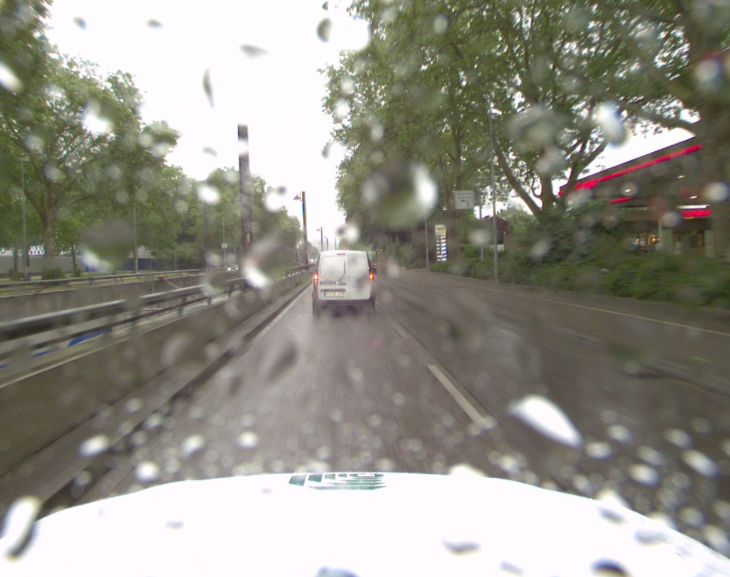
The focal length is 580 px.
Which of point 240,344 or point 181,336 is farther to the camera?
point 240,344

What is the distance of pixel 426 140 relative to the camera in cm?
4667

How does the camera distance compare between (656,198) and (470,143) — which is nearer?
(656,198)

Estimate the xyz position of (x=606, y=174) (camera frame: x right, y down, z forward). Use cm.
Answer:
(1282, -613, 3180)

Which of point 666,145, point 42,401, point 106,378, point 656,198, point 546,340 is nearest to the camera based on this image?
point 42,401

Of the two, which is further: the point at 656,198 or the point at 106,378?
the point at 656,198

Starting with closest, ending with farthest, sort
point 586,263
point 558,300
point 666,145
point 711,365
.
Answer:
point 711,365
point 558,300
point 586,263
point 666,145

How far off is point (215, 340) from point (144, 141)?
3887 centimetres

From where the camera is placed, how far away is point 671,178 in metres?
31.5

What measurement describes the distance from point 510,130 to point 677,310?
25.0 metres

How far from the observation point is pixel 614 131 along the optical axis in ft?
104

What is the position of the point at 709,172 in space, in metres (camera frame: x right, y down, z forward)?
(8.85, -3.01, 15.46)

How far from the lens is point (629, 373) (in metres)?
7.99

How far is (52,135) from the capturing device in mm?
40981

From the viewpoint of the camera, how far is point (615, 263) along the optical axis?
19908 mm

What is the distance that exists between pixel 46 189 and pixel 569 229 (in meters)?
50.1

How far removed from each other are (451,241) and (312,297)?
35.8 metres

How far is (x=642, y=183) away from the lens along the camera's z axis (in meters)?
33.1

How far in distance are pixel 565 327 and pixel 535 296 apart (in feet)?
25.6

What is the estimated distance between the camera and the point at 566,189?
110ft

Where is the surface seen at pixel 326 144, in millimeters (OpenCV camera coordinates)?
(-3494, -12167, 48637)

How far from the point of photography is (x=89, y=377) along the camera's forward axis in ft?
16.7

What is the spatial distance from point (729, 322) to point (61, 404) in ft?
35.9
